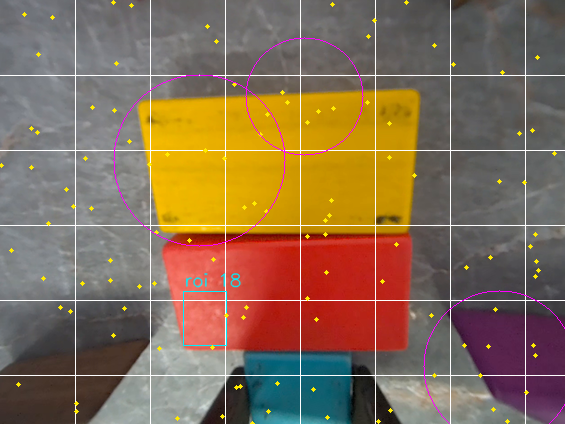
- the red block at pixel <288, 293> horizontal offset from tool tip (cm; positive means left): +0.2
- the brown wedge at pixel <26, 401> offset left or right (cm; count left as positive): +8.1
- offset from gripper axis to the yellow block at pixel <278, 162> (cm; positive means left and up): (+0.4, +6.7)
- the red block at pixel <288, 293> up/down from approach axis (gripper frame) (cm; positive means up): +3.8
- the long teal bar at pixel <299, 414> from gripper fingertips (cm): 0.9
